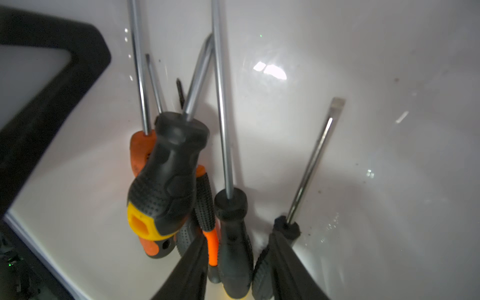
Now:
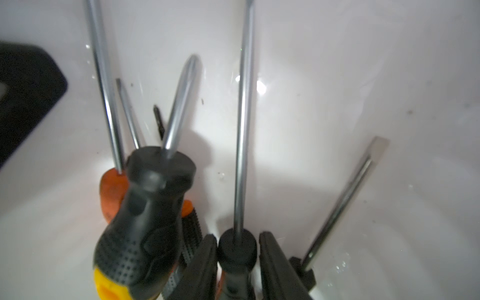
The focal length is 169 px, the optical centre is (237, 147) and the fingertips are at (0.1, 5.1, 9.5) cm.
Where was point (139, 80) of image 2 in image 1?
[164, 58]
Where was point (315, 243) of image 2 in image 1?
[296, 197]
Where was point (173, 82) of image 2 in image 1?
[193, 57]
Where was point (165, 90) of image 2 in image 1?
[185, 65]
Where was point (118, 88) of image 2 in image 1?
[147, 63]
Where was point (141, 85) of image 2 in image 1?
[166, 62]
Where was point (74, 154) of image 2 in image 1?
[111, 122]
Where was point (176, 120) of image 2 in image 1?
[196, 88]
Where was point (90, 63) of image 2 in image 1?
[127, 40]
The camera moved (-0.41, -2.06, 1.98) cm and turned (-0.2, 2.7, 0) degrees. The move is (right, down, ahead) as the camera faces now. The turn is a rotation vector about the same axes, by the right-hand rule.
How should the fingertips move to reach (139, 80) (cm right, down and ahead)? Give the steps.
Match in image 1: (164, 58)
Lens distortion: small, but non-square pixels can throw off triangulation
Depth ≈ 8.5 cm
Right of the camera ≈ -4.9 cm
Down from the camera ≈ -3.1 cm
From the fingertips = (right, down, depth) - fingertips = (-4.9, -3.1, 8.5) - (0.1, 5.1, 9.5) = (-5.0, -8.2, -1.0) cm
Between the fingers? no
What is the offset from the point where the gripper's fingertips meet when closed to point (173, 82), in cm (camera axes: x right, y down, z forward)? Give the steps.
Match in image 1: (193, 57)
Lens distortion: small, but non-square pixels can throw off triangulation
Depth ≈ 8.1 cm
Right of the camera ≈ -3.1 cm
Down from the camera ≈ -2.9 cm
From the fingertips = (right, down, depth) - fingertips = (-3.1, -2.9, 8.1) - (0.1, 5.1, 9.5) = (-3.2, -8.0, -1.4) cm
Between the fingers? no
